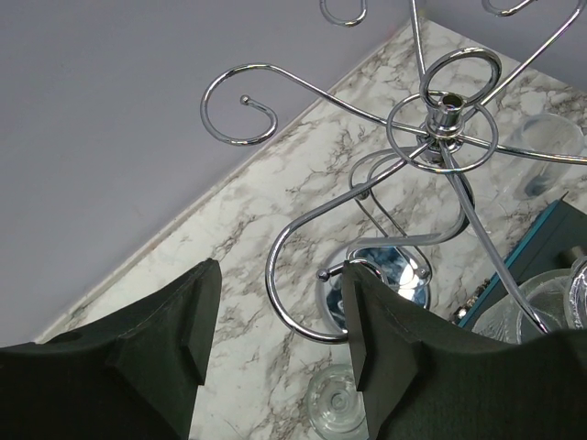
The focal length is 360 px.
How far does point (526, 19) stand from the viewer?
61.2 cm

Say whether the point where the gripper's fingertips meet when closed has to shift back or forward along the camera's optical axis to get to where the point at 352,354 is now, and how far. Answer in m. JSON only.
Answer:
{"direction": "back", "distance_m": 0.023}

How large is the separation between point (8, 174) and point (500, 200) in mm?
598

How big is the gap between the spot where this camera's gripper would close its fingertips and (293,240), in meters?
0.370

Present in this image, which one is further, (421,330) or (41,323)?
(41,323)

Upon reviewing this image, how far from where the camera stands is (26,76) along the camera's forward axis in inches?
11.84

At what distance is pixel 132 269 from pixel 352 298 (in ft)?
1.559

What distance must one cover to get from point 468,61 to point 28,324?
2.653 feet

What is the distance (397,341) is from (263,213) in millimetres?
478

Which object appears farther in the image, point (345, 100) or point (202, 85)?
point (345, 100)

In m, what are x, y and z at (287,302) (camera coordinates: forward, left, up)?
(0.481, 0.012, -0.104)

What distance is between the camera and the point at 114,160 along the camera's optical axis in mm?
419

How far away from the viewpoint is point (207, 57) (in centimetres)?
42.4

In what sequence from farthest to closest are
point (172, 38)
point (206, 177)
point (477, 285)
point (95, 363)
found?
point (206, 177), point (477, 285), point (172, 38), point (95, 363)

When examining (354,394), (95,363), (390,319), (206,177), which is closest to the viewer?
(95,363)

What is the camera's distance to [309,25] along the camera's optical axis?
51.8 centimetres

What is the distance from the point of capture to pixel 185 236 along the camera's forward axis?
537 millimetres

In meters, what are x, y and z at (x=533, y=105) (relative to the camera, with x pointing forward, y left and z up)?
(0.588, -0.392, 0.196)

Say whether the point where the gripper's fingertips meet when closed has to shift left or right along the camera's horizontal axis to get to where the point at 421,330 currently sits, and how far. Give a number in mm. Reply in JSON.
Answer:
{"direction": "right", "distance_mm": 34}

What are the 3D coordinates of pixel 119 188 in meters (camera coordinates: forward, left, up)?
(0.449, 0.222, 0.045)

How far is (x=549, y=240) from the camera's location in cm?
44.2

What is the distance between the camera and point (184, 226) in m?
0.544

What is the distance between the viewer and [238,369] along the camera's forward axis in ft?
1.473

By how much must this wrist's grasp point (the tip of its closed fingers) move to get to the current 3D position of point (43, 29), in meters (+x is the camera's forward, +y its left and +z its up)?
(0.141, 0.199, 0.178)

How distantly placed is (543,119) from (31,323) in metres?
0.661

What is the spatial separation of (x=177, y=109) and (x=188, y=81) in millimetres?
37

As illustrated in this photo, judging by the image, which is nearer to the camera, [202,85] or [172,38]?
[172,38]
